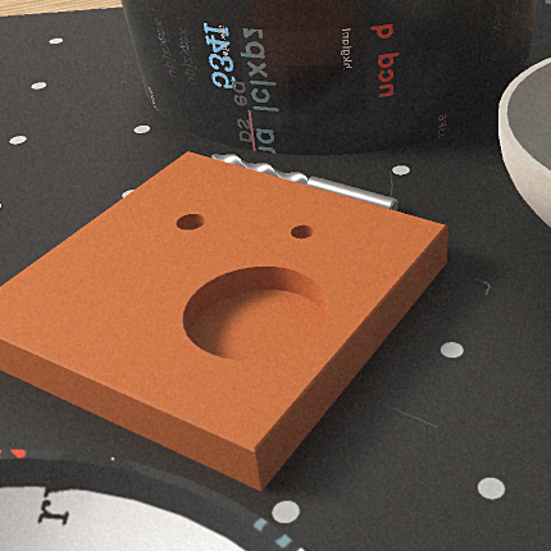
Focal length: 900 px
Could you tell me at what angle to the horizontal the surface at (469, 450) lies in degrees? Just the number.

0

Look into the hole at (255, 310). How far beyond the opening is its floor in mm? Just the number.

7

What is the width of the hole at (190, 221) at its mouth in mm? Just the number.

8

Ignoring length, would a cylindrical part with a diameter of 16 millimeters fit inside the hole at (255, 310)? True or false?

true

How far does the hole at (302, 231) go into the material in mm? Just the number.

3

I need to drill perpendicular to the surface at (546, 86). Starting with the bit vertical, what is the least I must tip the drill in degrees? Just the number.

80

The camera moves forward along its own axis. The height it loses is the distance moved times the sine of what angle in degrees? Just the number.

37

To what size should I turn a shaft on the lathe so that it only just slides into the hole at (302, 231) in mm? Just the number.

6

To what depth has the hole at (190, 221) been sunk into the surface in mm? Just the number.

4

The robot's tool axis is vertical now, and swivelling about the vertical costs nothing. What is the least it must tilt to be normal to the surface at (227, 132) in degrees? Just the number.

87

